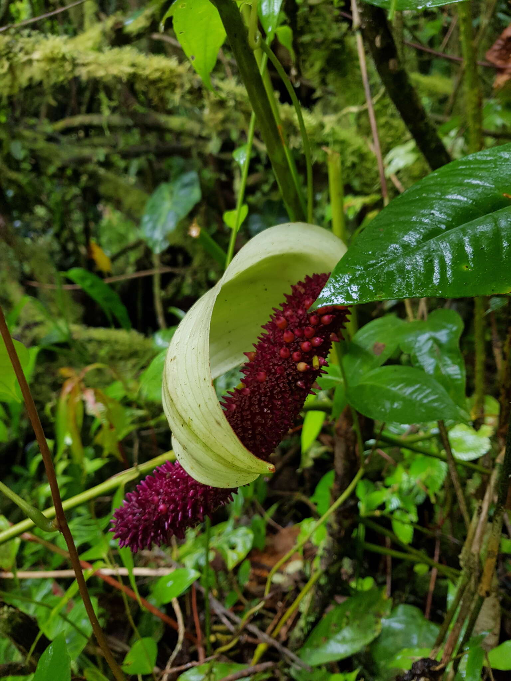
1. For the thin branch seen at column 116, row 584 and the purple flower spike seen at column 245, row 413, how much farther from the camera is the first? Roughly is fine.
Around 17 centimeters
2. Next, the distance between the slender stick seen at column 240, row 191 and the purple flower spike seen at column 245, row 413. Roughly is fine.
Around 19 centimeters
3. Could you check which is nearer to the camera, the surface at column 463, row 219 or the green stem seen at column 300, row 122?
The surface at column 463, row 219
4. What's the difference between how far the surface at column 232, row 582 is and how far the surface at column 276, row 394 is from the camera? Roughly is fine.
Around 27 centimeters
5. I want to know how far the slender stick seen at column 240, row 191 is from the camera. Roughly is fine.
Around 44 centimeters
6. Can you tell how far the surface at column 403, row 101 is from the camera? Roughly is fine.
Around 49 centimeters
